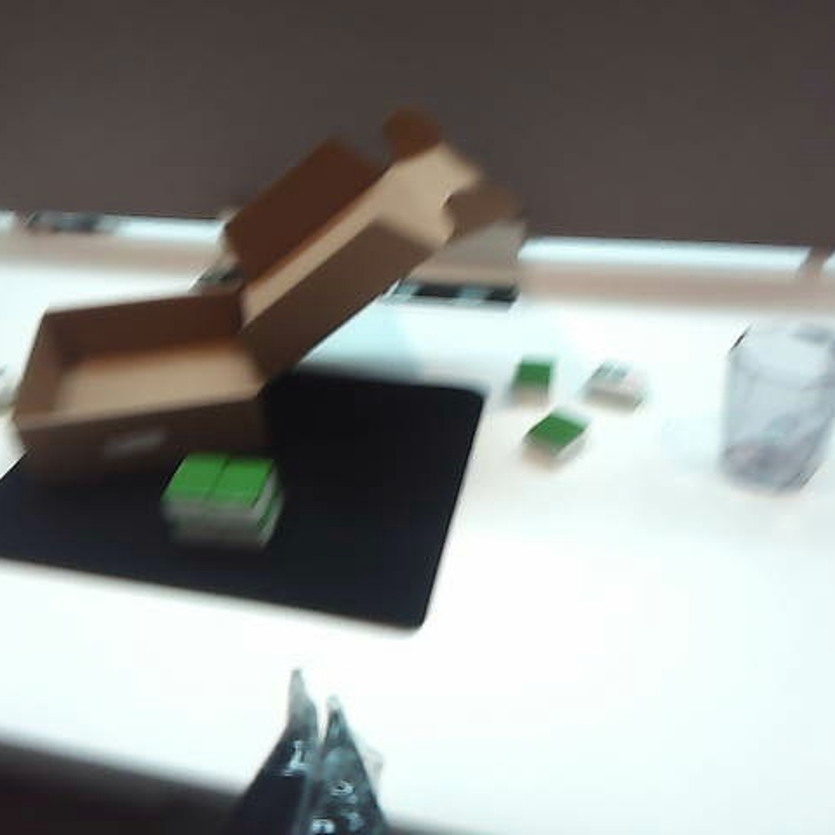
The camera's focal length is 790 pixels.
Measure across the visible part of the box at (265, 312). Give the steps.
True size: about 40.7 cm
Edge pixels: (26, 460), (484, 179)
Size in pixels = sqrt((484 - 26)^2 + (460 - 179)^2) = 537 px
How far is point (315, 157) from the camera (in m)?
0.72
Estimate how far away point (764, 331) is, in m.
0.58
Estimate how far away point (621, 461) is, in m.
0.62
